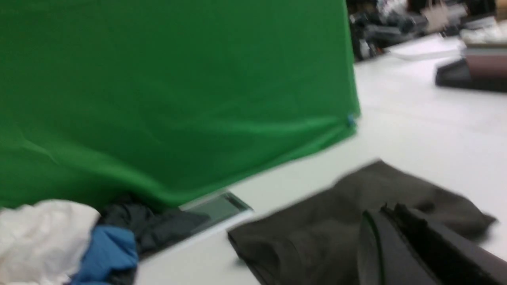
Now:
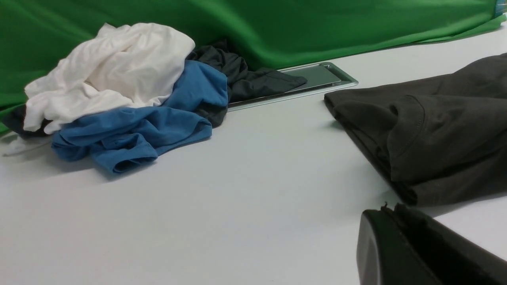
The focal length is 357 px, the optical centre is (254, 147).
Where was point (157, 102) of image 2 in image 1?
[66, 279]
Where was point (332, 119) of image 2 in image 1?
[236, 256]
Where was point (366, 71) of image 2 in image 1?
[259, 195]
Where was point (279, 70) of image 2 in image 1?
[183, 209]
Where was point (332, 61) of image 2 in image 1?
[229, 189]
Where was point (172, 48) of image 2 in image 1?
[76, 224]
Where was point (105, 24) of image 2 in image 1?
[4, 210]
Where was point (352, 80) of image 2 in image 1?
[248, 207]
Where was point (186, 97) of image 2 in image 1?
[95, 268]
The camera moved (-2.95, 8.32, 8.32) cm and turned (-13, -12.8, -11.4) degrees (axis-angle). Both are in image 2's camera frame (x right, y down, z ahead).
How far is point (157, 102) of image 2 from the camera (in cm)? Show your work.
Same point in image 1: (66, 279)
Lens distortion: small
With the camera's turn undone = (66, 279) rotated by (13, 12.8, 11.4) degrees = (152, 159)
Disparity in y = 159 − 102 = 57 px
Pixels from centre = 159 − 147 = 12 px
Depth = (focal length × move down − pixels from centre × move ahead) / disparity = (357 × 8.32 − 12 × 8.32) / 57 = (2970.24 − 99.84) / 57 = 2870.4 / 57 = 50.4 cm
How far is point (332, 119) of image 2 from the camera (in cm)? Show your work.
Same point in image 1: (236, 256)
Lens distortion: small
With the camera's turn undone = (236, 256) rotated by (13, 12.8, 11.4) degrees = (303, 175)
Disparity in y = 175 − 119 = 56 px
Pixels from centre = 175 − 147 = 28 px
Depth = (focal length × move down − pixels from centre × move ahead) / disparity = (357 × 8.32 − 28 × 8.32) / 56 = (2970.24 − 232.96) / 56 = 2737.28 / 56 = 48.9 cm
